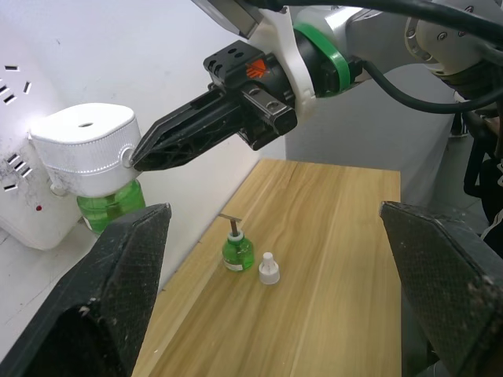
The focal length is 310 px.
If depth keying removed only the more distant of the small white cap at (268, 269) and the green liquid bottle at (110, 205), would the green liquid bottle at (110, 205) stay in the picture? Yes
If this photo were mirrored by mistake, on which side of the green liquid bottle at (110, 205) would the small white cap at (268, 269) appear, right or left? Left
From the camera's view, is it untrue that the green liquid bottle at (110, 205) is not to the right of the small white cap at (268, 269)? No
